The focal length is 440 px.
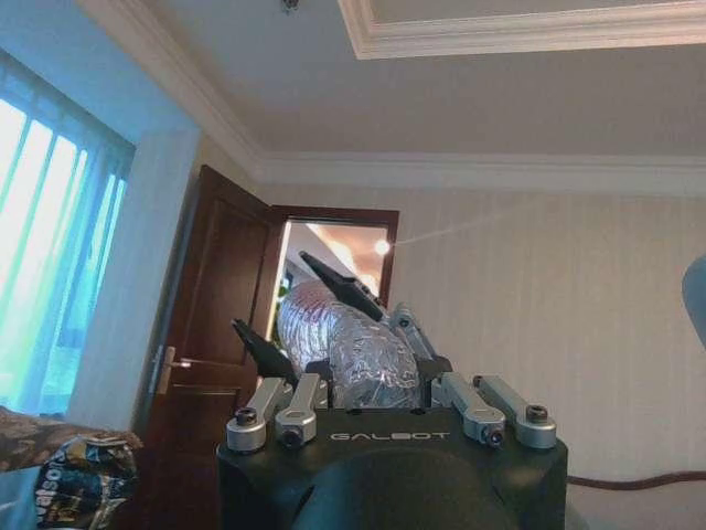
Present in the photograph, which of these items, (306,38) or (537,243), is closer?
(306,38)

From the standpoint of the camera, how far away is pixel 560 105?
2.106 metres

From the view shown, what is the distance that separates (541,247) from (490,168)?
574mm

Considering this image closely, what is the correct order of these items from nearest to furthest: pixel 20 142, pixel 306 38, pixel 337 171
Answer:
pixel 306 38 < pixel 20 142 < pixel 337 171

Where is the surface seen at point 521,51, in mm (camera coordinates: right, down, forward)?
(678, -894, 1747)

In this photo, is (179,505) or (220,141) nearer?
(179,505)

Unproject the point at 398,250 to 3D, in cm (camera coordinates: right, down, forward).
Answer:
(27.5, -13.3, 268.2)

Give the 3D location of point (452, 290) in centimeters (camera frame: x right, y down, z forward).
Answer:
(58.1, 11.3, 256.1)

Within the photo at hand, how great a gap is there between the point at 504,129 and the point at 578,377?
1391 millimetres

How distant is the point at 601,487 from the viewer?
2.064 metres

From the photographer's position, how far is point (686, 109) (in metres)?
2.020

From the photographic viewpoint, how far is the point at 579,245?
2453 millimetres

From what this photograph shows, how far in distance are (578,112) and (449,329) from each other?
1315 millimetres

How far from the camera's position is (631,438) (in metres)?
2.179

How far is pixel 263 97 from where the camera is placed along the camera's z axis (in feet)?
7.819

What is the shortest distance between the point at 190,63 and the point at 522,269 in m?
2.081

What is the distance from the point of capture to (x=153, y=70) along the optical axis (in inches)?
77.70

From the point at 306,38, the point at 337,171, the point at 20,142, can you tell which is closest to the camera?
the point at 306,38

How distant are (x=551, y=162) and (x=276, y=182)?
1761 millimetres

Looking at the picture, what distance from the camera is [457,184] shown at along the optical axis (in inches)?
106.33

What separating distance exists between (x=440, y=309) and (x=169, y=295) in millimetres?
1486

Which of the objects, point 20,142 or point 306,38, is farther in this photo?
point 20,142

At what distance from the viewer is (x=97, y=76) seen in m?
2.011
